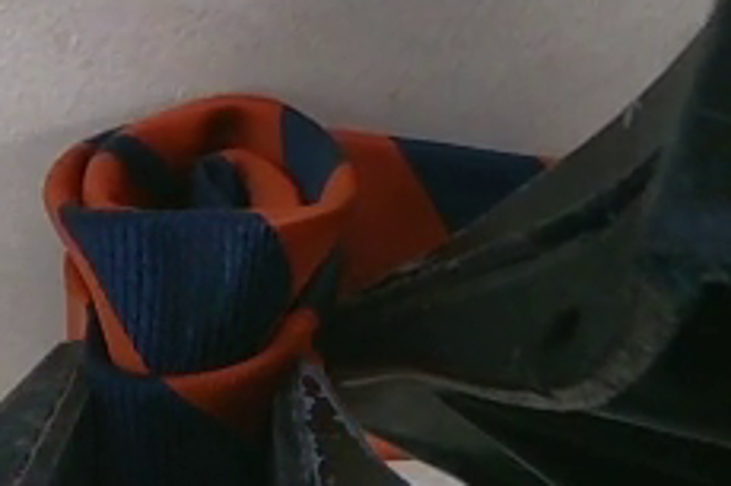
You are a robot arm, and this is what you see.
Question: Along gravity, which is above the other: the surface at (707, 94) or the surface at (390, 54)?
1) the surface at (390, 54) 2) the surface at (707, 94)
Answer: 2

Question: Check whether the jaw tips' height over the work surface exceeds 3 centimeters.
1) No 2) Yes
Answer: 2

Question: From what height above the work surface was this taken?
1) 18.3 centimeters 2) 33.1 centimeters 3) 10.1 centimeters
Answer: 1

